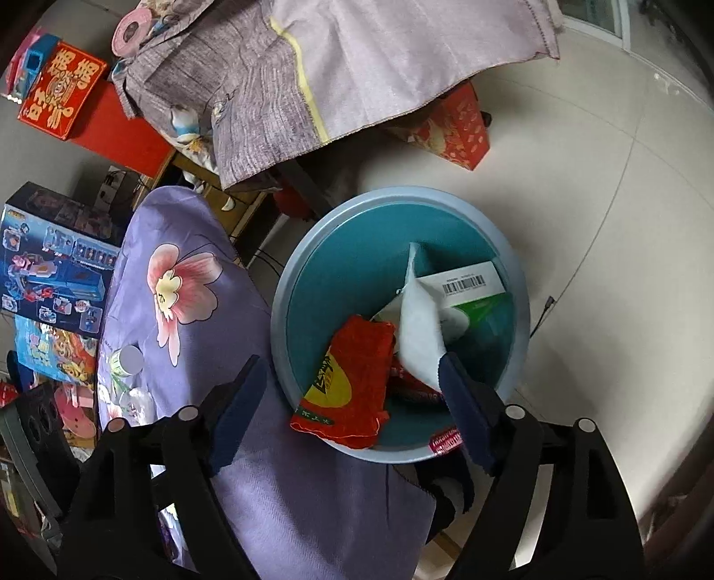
(1) Is the spot at pixel (372,412) at less than 50 centimetres from the camera?
A. No
B. Yes
Solution: B
(2) Is the spot at pixel (167,112) at a shallower depth than the spot at pixel (343,191)?
A. Yes
B. No
Solution: A
(3) Which is more close to camera, the spot at pixel (273,484) or the spot at pixel (213,267)?
A. the spot at pixel (273,484)
B. the spot at pixel (213,267)
Solution: A
(4) Can you see whether the spot at pixel (442,142) or the spot at pixel (168,274) is farther from the camera?
A. the spot at pixel (442,142)
B. the spot at pixel (168,274)
Solution: A
